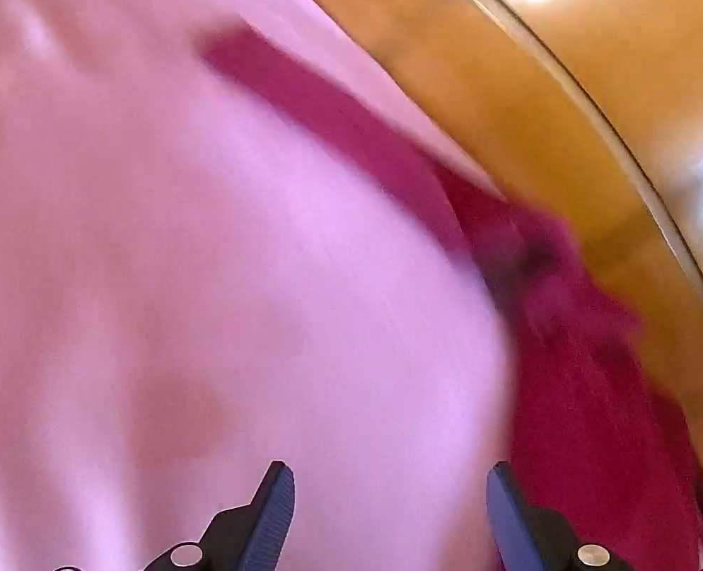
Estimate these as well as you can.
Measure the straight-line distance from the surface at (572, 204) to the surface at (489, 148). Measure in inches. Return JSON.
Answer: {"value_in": 4.9}
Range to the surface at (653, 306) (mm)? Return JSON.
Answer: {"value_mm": 504}
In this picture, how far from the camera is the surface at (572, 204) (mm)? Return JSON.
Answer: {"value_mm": 484}
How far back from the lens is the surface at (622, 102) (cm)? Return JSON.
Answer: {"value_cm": 39.5}
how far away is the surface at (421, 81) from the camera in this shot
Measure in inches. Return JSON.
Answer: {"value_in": 18.2}
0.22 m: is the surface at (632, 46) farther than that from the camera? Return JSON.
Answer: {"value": true}
